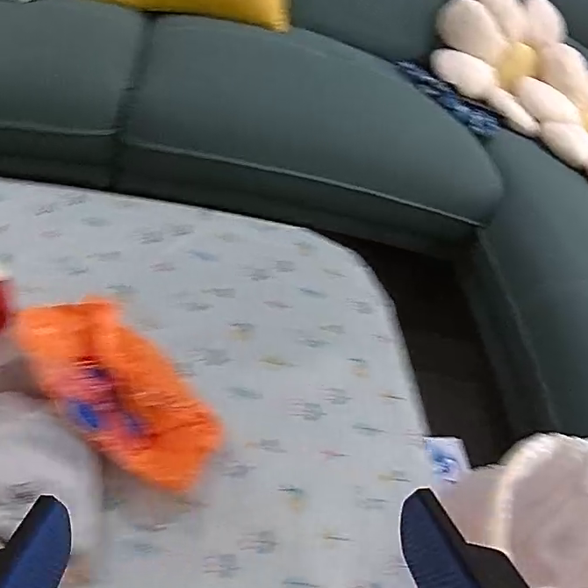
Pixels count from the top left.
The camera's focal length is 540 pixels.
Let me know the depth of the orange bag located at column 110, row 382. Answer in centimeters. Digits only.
34.4
